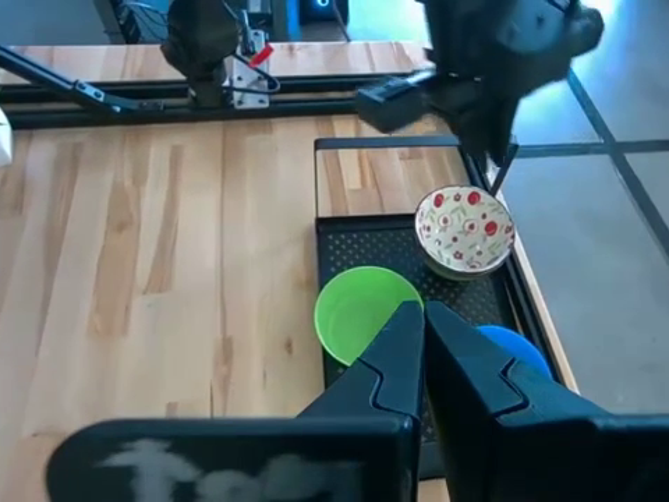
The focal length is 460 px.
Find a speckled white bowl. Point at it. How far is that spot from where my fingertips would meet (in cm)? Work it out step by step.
Where the fingertips would meet: at (434, 326), depth ≈ 10.9 cm
Speckled white bowl: at (464, 225), depth ≈ 58.4 cm
Forward = object depth - fingertip depth = 58.4 - 10.9 = 47.5 cm
Right of the fingertips ≈ 8.6 cm
Down from the fingertips ≈ -4.9 cm
Distance = sqrt(forward^2 + right^2 + down^2) = sqrt(47.5^2 + 8.6^2 + (-4.9)^2) = 48.5 cm
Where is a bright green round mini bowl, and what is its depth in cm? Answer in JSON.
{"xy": [365, 293], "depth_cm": 53.7}
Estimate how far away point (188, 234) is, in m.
0.572
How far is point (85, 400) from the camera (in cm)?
45.6
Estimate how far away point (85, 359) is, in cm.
47.7
